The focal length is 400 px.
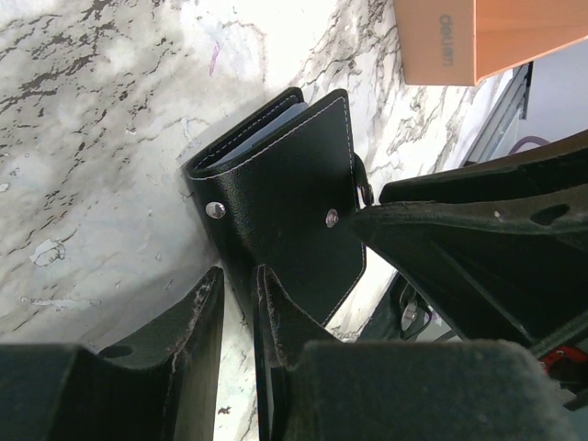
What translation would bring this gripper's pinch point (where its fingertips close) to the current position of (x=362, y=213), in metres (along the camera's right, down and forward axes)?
(0.049, -0.024, 0.027)

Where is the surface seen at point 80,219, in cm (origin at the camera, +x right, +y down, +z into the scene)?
(-6.1, 0.0, 10.9)

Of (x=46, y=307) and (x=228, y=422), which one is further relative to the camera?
(x=228, y=422)

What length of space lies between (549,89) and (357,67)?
47.0cm

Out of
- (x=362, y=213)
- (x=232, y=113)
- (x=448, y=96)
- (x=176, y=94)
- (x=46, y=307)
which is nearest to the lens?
(x=46, y=307)

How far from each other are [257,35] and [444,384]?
14.6 cm

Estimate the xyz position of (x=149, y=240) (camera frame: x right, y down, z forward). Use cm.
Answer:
(-4.9, 0.7, 13.0)

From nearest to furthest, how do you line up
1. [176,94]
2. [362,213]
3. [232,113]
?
[176,94] < [232,113] < [362,213]

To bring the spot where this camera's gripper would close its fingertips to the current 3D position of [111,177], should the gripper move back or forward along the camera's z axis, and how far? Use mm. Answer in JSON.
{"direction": "back", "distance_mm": 33}

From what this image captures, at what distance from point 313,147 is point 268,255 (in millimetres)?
47

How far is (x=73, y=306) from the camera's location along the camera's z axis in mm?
113

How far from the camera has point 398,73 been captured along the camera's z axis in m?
0.256

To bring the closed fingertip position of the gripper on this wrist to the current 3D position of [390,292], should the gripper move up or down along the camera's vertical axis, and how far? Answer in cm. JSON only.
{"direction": "down", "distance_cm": 3.9}

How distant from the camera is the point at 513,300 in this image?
0.454 feet

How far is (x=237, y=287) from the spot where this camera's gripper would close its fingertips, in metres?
0.014

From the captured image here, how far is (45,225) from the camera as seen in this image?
10.1 centimetres

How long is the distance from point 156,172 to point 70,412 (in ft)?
0.343

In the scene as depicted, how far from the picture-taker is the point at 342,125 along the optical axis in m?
0.172

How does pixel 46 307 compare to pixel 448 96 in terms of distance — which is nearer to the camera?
pixel 46 307

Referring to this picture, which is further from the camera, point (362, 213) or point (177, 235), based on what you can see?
point (362, 213)

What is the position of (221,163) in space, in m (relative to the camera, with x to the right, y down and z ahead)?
(-0.025, -0.020, 0.136)

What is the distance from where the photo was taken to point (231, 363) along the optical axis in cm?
18.2

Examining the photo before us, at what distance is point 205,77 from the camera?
0.134 metres

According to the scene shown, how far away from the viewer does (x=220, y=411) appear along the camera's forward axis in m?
0.184

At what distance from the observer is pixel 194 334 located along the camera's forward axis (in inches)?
3.18

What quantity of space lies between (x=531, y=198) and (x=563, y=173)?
0.080ft

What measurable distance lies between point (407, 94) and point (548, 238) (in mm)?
176
